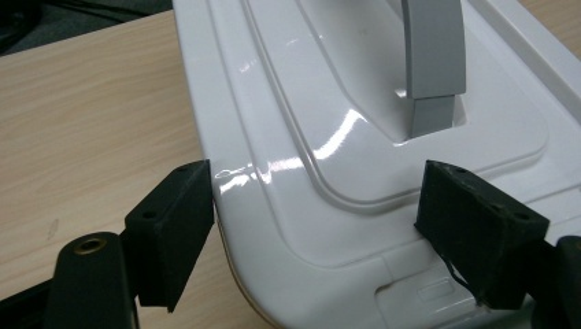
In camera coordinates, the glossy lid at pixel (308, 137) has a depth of 14 cm.
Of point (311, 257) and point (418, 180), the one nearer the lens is point (311, 257).
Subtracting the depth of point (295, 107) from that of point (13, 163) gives 10 cm.
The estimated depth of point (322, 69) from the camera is 17 cm.
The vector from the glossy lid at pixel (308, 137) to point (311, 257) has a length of 6 cm.
